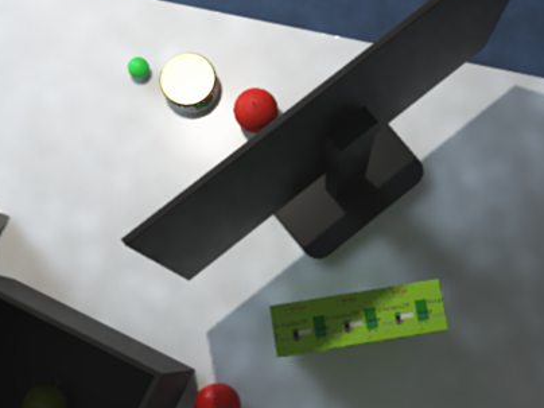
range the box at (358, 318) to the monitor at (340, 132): 20.7cm.
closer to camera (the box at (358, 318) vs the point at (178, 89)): The box at (358, 318).
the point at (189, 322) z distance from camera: 106.5cm.
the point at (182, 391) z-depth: 102.8cm.
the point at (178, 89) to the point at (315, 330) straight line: 47.9cm.
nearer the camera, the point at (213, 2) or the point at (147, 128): The point at (147, 128).
